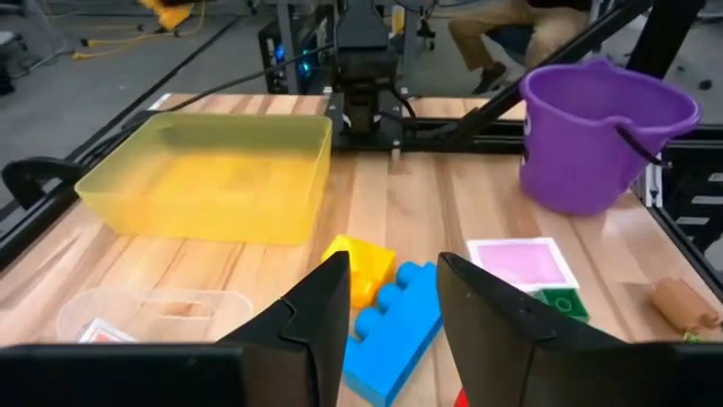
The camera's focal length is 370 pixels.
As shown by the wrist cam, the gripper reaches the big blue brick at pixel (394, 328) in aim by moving down.
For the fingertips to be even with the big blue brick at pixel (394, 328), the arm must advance 15 centimeters.
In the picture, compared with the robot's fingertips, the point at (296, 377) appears lower.
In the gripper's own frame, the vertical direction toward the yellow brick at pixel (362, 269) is down.
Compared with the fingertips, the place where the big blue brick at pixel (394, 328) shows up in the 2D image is lower.
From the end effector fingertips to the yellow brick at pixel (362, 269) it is 24 centimeters.
